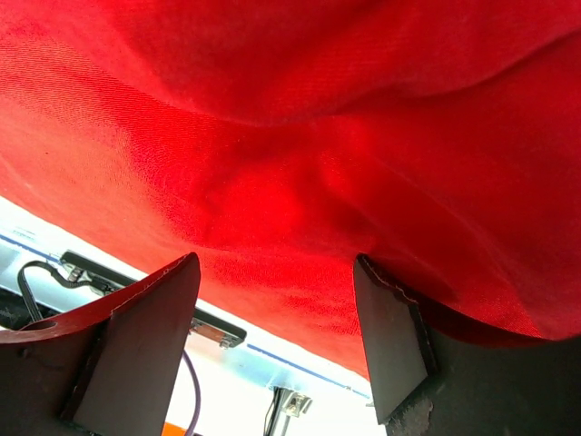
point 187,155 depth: 0.126 metres
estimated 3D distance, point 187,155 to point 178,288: 0.046 metres
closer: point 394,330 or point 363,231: Point 394,330
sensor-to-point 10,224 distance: 0.331 metres
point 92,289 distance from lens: 0.373 metres
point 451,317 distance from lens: 0.085 metres
